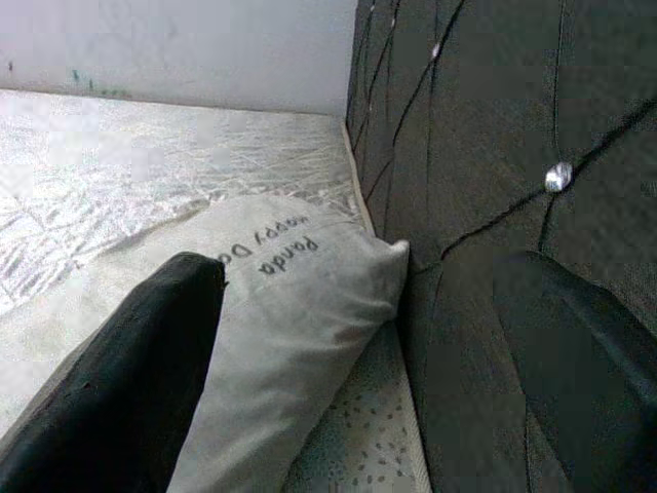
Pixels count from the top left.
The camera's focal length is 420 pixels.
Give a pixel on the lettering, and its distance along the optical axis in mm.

<274, 250>, 445 mm

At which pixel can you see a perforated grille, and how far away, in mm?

This photo doesn't show any perforated grille.

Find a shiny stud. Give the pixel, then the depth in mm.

<557, 177>, 255 mm

